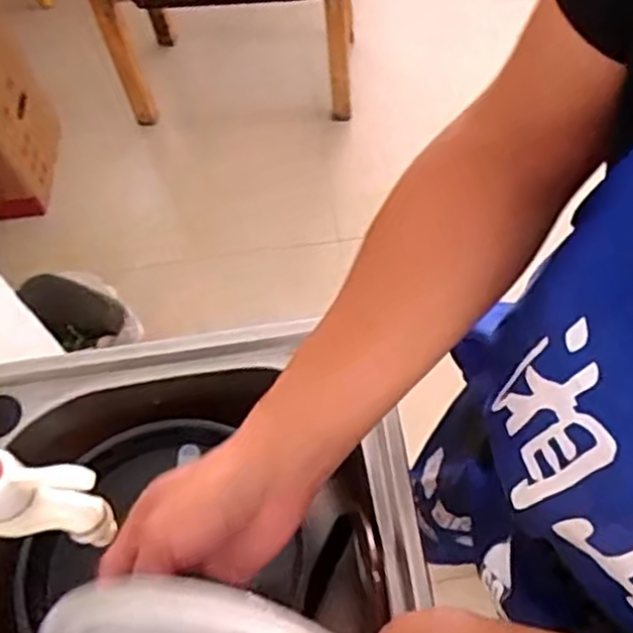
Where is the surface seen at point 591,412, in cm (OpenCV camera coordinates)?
(14.6, 5.0, 36.7)

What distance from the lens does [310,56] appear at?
2178 millimetres

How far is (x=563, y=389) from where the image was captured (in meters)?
0.382

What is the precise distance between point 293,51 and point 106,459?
1735 millimetres

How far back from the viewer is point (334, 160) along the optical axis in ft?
5.845

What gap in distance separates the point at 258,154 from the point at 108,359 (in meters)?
1.166

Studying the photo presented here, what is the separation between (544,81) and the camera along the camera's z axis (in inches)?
15.35

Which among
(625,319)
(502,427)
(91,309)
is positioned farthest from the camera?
(91,309)

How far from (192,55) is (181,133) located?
0.442 metres

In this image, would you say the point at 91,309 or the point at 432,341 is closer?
the point at 432,341

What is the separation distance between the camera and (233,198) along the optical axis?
1.697 metres

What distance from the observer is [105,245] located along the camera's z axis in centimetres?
158.9

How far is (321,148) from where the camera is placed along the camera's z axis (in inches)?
70.31

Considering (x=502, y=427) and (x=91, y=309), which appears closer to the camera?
(x=502, y=427)

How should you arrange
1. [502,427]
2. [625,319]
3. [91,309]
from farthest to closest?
[91,309] > [502,427] > [625,319]

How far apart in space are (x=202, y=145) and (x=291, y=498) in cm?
138.0

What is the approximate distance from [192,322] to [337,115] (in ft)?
2.106

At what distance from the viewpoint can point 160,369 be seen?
0.649 m

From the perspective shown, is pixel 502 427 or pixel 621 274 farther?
pixel 502 427

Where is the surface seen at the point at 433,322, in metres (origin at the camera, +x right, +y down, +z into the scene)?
(0.075, 0.003, 0.442)

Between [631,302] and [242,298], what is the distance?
135.5cm

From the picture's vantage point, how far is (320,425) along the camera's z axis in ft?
1.430

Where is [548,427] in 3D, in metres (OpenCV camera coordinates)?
(0.131, 0.062, 0.392)
